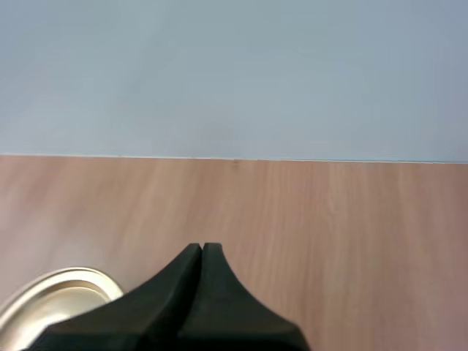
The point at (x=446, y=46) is 16.1cm above the table.
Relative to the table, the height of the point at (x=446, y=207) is 0.0cm.
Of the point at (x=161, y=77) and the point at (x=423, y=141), the point at (x=161, y=77) is higher.
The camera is 32.3cm above the table.
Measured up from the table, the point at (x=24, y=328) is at 6.8cm.
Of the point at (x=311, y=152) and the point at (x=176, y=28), the point at (x=176, y=28) is higher.
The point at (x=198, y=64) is 16.4cm above the table.
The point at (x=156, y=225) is 0.0cm above the table.
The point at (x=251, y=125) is 7.2cm above the table.
